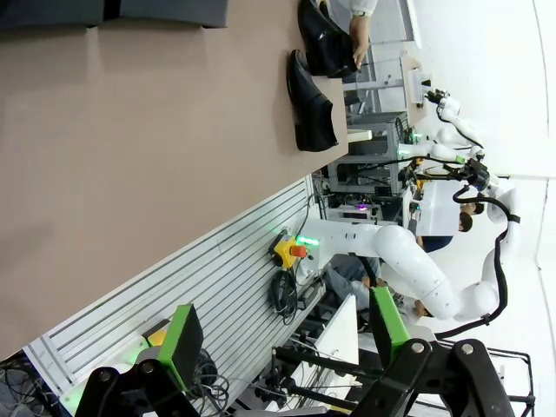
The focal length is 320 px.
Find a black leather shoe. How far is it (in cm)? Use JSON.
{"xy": [315, 136], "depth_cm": 78.6}
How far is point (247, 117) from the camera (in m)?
0.647
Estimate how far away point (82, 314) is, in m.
0.493
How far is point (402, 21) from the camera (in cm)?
305.4
